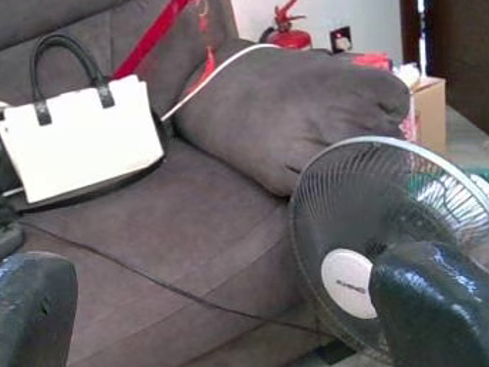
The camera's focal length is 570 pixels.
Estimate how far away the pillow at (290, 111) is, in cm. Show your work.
Actual span ≈ 32.5 cm
Opposite edges: (212, 153), (374, 68)
Span in the image = sqrt((374 - 212)^2 + (153 - 68)^2) = 183 px
Distance = focal length * actual span / span in the image = 570 * 32.5 / 183 = 101.2 cm
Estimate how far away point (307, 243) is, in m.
0.818
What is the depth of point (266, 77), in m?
1.056
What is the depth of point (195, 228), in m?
0.938
